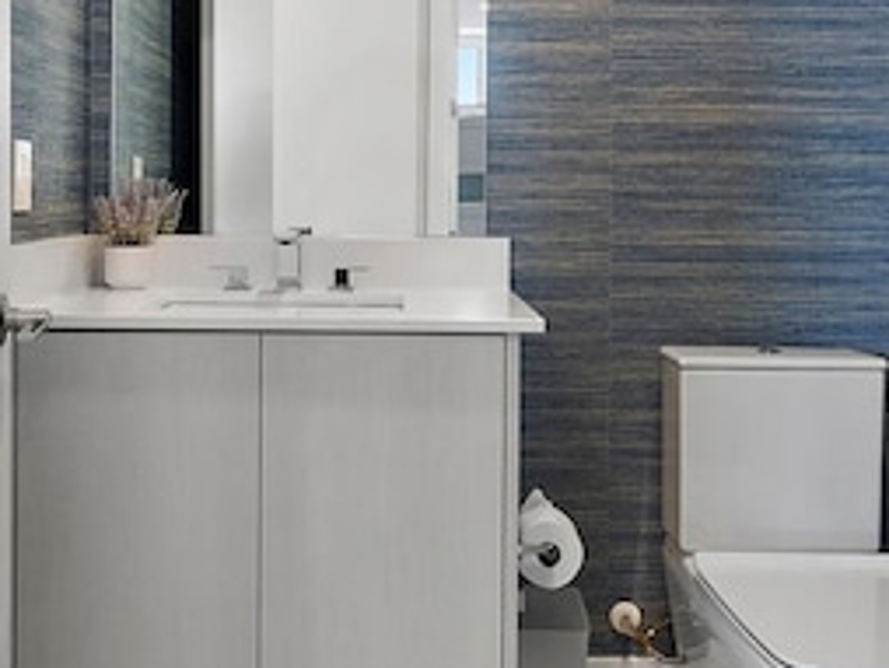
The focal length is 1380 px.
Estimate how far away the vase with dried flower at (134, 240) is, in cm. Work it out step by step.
Endpoints: (139, 176), (139, 289)
Actual size ≈ 21.1 cm
Size in pixels = 289 - 176 = 113 px
Distance = focal length · actual size / size in pixels = 1380 · 21.1 / 113 = 257.7 cm
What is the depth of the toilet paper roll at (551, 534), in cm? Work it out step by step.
Endpoints: (538, 488), (538, 589)
Actual size ≈ 17.6 cm
Size in pixels = 589 - 488 = 101 px
Distance = focal length · actual size / size in pixels = 1380 · 17.6 / 101 = 240.5 cm
